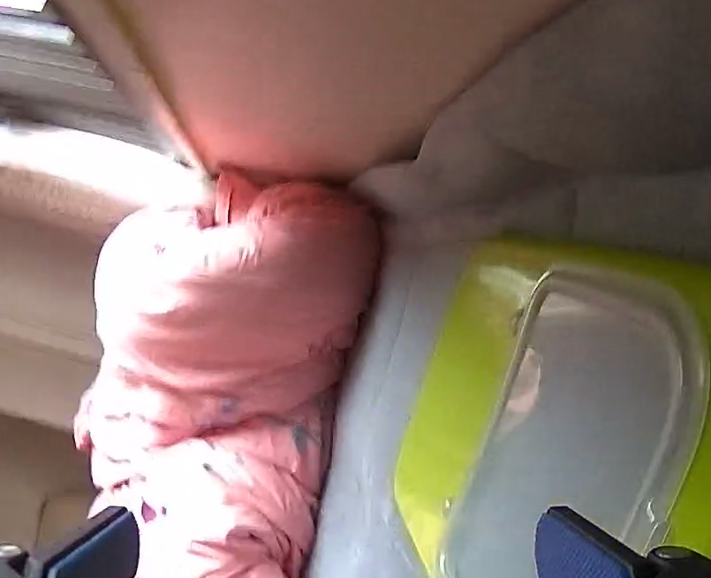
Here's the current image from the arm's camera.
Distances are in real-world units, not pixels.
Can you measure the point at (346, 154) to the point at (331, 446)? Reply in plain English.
The point at (331, 446) lies at a distance from the point at (346, 154) of about 451 millimetres.
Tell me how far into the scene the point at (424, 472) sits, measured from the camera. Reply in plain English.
The point at (424, 472) is at a depth of 431 millimetres.
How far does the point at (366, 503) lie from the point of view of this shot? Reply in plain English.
The scene depth at the point at (366, 503) is 668 millimetres.
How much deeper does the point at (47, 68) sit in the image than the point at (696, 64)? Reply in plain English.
Along the depth axis, the point at (47, 68) lies beyond the point at (696, 64) by 685 millimetres.
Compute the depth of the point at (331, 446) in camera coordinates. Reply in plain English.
The point at (331, 446) lies at roughly 938 millimetres from the camera.
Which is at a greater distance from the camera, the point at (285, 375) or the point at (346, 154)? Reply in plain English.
Looking at the point at (285, 375) and the point at (346, 154), the one further back is the point at (285, 375).
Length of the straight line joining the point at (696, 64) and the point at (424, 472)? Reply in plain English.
The point at (696, 64) and the point at (424, 472) are 325 millimetres apart.
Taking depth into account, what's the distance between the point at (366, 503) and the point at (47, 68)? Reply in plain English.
The distance of the point at (366, 503) from the point at (47, 68) is about 755 millimetres.
